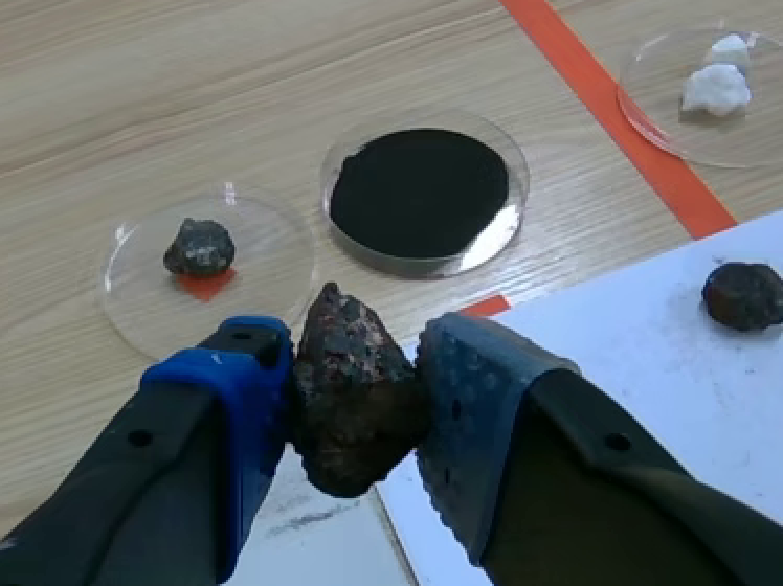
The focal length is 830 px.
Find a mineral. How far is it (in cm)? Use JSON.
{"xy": [352, 384], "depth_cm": 13.0}
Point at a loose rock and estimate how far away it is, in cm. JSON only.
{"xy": [746, 294], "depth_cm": 29.1}
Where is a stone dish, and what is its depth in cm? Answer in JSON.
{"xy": [153, 281], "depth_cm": 34.7}
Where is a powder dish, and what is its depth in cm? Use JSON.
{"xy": [428, 193], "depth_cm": 35.1}
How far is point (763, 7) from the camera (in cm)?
39.2
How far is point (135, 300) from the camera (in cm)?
34.2
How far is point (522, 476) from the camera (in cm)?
11.2
